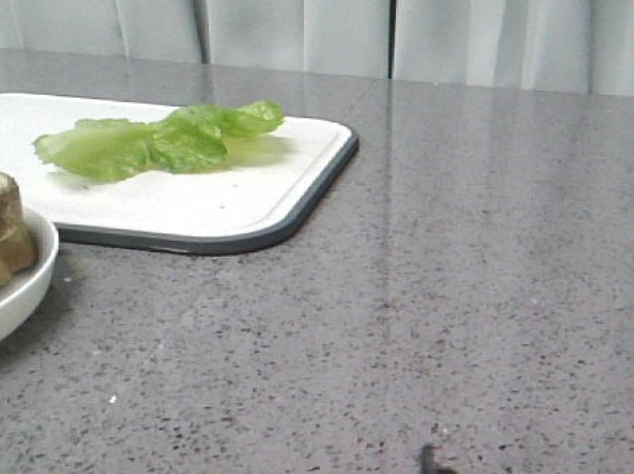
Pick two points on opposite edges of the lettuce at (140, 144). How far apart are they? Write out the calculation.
Actual size ~ 14.0 cm
Edges: (38, 156), (274, 129)
Size in the image = sqrt((274 - 38)**2 + (156 - 129)**2) = 238 px
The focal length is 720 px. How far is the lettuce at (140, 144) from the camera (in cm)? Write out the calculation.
Depth = focal length * actual size / size in the image = 720 * 14.0 / 238 = 42.4 cm
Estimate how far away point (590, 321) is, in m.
0.314
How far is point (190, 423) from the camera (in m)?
0.240
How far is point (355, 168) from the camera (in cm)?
48.5
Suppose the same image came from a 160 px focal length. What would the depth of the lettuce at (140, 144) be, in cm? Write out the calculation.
Depth = focal length * actual size / size in the image = 160 * 14.0 / 238 = 9.4 cm
